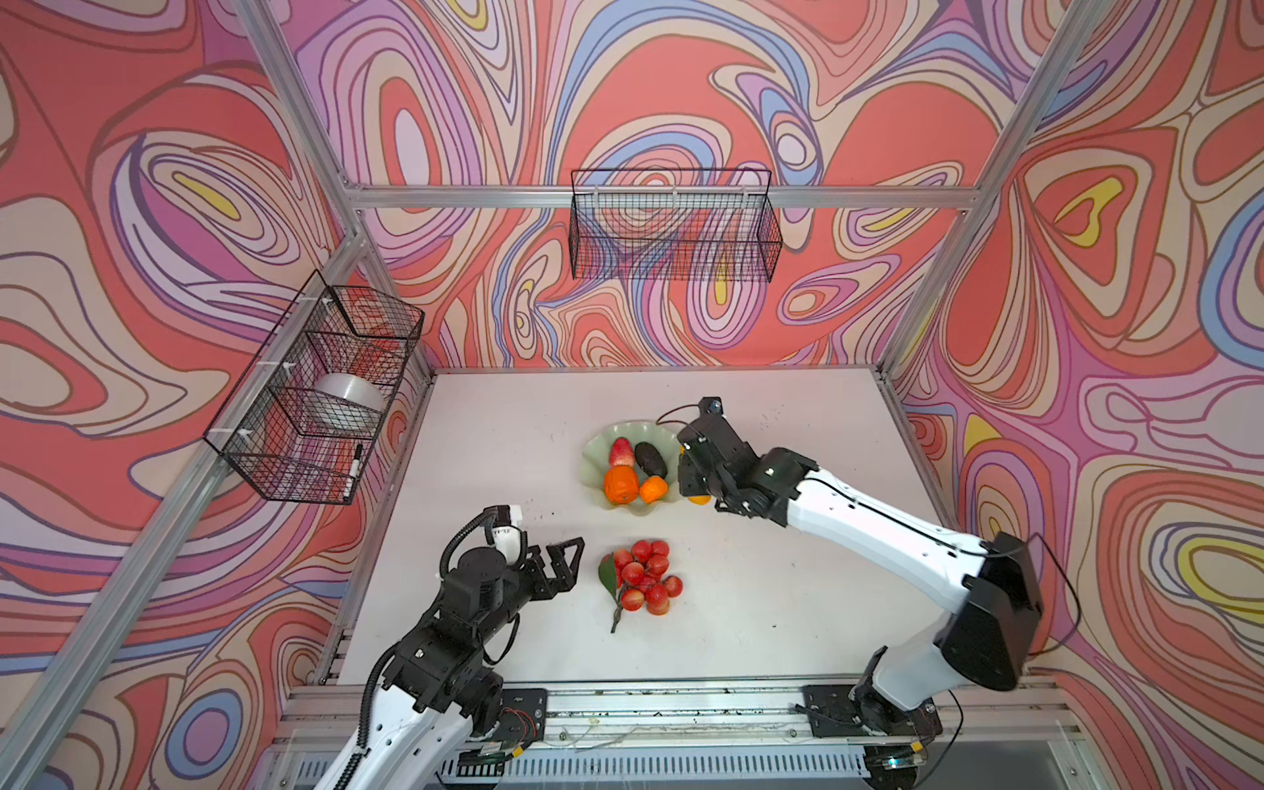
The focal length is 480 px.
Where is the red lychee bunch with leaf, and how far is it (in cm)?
(637, 577), 82.5 cm
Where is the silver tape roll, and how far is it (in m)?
(342, 394), 0.755 m
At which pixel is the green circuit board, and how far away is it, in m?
(473, 762), 0.721 m
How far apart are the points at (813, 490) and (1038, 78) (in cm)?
82.2
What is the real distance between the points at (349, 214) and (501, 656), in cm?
84.2
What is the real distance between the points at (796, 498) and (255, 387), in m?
0.75
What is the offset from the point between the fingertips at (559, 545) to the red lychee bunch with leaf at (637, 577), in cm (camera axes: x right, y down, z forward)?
12.5, 7.0, 5.4
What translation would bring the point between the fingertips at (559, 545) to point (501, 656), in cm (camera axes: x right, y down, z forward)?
-5.6, 11.3, -13.0
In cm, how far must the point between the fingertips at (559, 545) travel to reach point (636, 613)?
18.6
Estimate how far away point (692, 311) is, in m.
1.16
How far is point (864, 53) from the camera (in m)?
0.78
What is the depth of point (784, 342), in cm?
122.7
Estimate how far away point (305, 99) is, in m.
0.79
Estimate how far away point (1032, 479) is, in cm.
81.4
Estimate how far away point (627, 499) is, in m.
0.96
